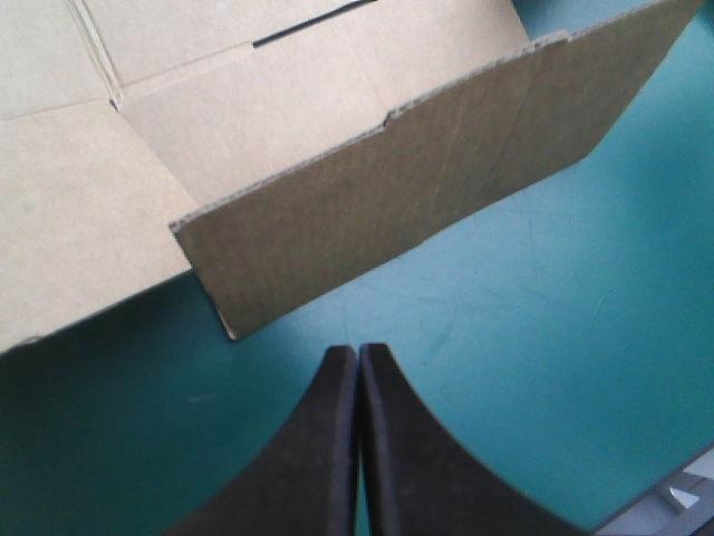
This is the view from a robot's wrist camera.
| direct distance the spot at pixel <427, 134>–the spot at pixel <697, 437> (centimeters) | 21 |
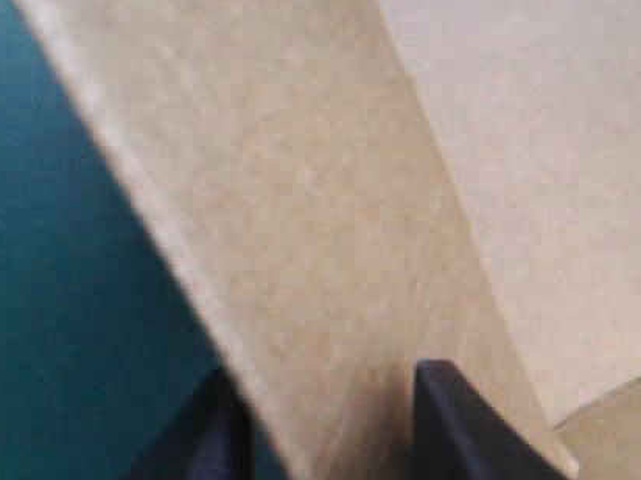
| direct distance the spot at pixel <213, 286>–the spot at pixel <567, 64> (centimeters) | 14 |
